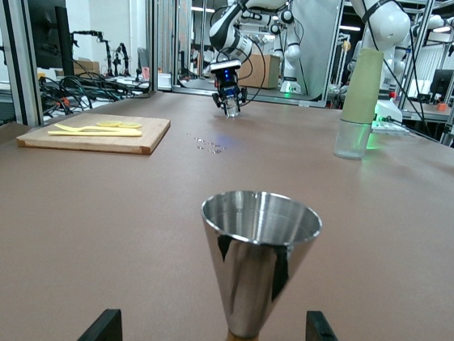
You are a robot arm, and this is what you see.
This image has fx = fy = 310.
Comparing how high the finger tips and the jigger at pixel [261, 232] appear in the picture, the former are lower.
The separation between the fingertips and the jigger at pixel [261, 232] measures 57 mm.
